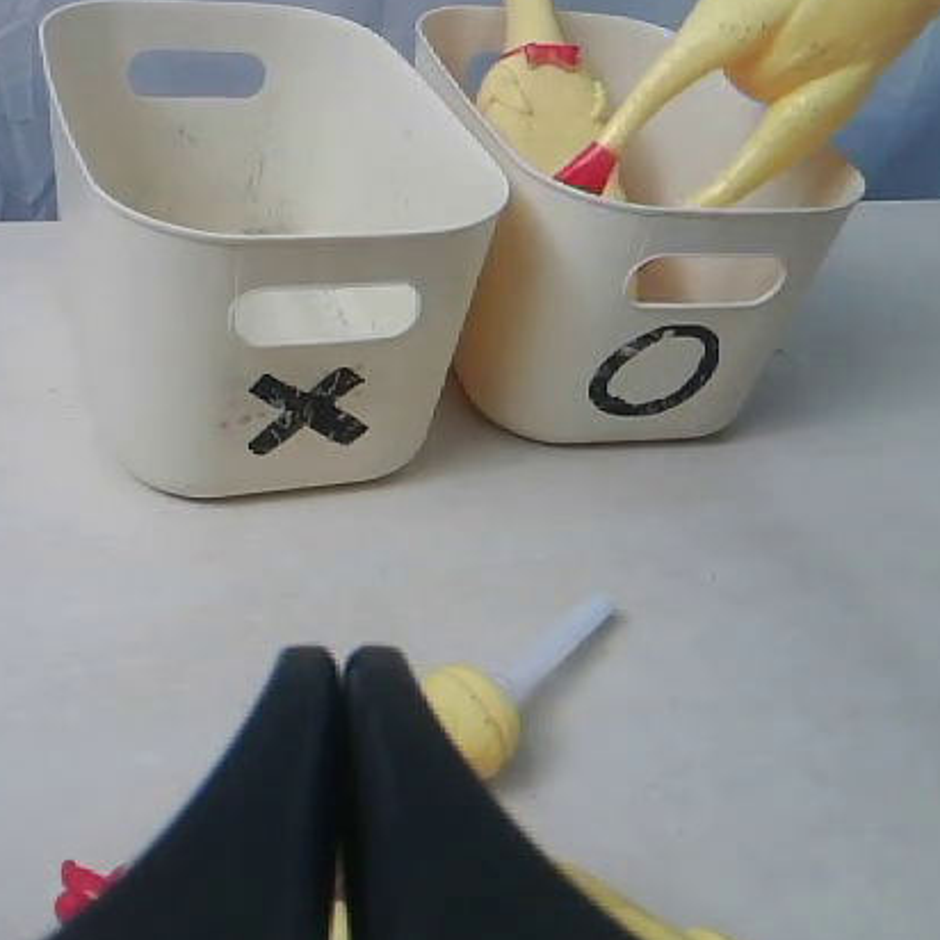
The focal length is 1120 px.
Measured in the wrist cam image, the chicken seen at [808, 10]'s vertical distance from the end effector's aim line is 68 mm up.
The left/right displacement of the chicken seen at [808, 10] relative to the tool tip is 193 mm right.
